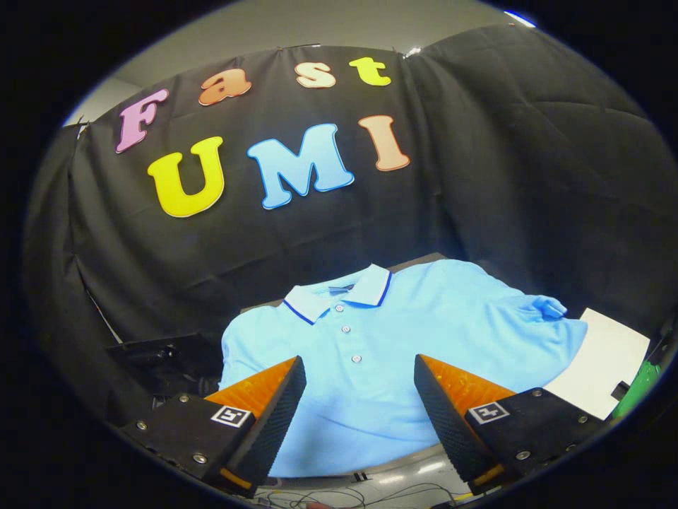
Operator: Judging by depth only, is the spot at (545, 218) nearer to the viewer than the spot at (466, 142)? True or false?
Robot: true
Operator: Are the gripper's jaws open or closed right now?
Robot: They are open.
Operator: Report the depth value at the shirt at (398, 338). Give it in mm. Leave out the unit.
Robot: 214
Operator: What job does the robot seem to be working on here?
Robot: It looks like the gripper is getting ready to handle or fold a garment laid out in front of it.
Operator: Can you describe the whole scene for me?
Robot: A light blue polo shirt with a white collar is laid out in front of two black and orange gripper fingers, with a flat white piece beside it on the right. Behind it hangs a black cloth with colorful letters spelling "Fast UMI". Some cables are visible at the bottom, and the fisheye view has dark edges all around.
